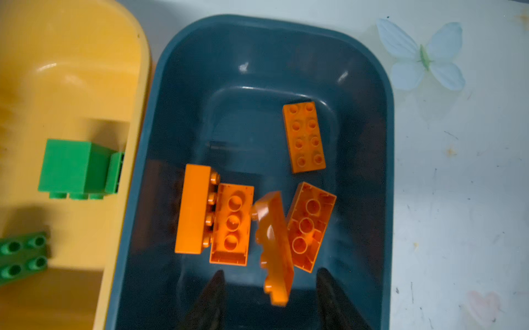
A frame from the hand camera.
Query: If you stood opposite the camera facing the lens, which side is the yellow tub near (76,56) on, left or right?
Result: right
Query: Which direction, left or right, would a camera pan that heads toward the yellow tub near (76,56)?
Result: left
